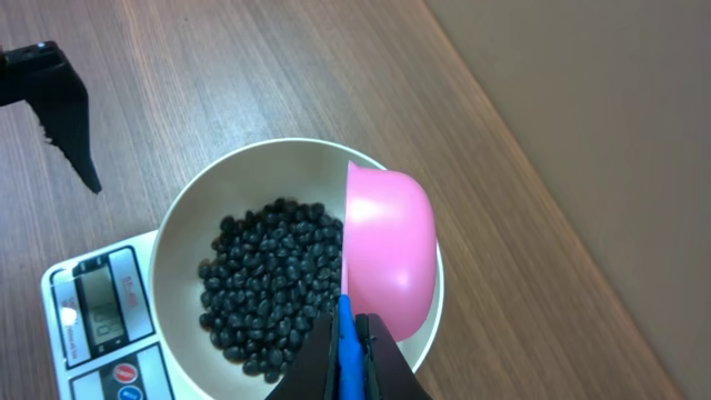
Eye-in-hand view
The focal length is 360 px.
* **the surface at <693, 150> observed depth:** 292 millimetres
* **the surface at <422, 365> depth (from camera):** 299 millimetres
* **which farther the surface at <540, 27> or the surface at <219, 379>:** the surface at <540, 27>
